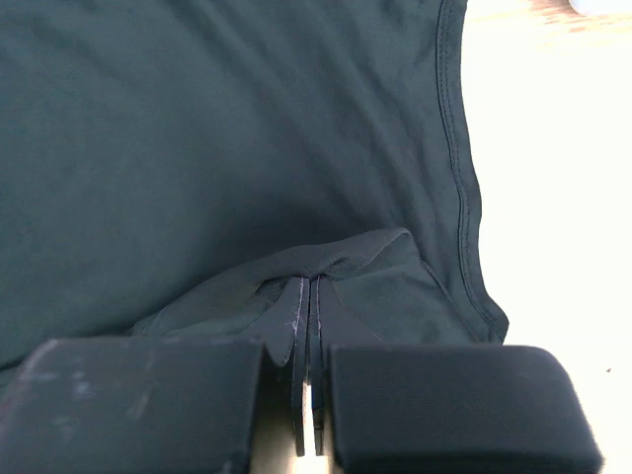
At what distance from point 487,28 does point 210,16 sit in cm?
16.8

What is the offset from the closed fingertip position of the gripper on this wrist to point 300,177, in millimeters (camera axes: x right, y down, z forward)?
(-8, -55, 90)

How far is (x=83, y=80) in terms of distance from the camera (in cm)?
22.4

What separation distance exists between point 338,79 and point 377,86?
0.081 feet

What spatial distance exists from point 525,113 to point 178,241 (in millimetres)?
235

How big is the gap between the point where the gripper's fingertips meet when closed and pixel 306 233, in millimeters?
98

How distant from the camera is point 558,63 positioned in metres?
0.24

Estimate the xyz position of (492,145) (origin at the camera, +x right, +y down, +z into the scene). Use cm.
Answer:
(11.3, -5.9, 24.8)

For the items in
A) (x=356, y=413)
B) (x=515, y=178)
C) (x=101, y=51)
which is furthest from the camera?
(x=515, y=178)

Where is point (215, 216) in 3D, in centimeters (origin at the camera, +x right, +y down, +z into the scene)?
(-6.3, -1.2, 23.9)

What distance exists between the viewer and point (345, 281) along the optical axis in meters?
0.24

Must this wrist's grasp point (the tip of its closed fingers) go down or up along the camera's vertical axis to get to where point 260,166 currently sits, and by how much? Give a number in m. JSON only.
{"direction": "up", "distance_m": 0.061}

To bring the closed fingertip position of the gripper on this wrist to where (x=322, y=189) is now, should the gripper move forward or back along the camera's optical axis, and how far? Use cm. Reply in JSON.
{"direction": "forward", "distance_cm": 9.2}

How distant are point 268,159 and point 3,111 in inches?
6.13

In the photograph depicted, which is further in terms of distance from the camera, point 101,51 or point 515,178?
point 515,178

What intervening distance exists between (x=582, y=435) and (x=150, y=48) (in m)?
0.26

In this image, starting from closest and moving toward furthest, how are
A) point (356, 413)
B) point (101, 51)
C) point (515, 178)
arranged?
point (356, 413), point (101, 51), point (515, 178)

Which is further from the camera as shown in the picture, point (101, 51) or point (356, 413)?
point (101, 51)

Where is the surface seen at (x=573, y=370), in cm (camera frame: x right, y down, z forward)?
(18.4, 9.7, 27.6)

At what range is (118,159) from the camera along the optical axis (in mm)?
231

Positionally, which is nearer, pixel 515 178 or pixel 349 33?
pixel 349 33

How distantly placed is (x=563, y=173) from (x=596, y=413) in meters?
0.18

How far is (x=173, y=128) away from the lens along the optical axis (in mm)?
231

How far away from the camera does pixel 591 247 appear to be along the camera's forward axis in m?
0.26

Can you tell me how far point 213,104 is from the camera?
23.1 cm

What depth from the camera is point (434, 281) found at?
253 mm

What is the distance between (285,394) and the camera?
0.05m
